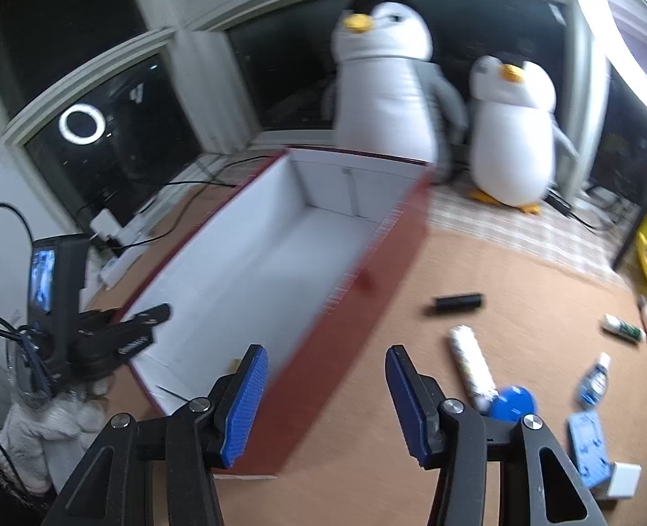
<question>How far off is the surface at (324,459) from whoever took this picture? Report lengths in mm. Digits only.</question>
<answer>193</answer>
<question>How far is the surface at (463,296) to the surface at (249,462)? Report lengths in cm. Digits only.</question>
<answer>23.5</answer>
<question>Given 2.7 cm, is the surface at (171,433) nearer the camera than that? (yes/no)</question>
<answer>no</answer>
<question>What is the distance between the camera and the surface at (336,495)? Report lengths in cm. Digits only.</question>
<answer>16.9</answer>
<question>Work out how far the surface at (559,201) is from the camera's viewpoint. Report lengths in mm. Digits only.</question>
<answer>303</answer>
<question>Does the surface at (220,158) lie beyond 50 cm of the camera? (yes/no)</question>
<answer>yes</answer>
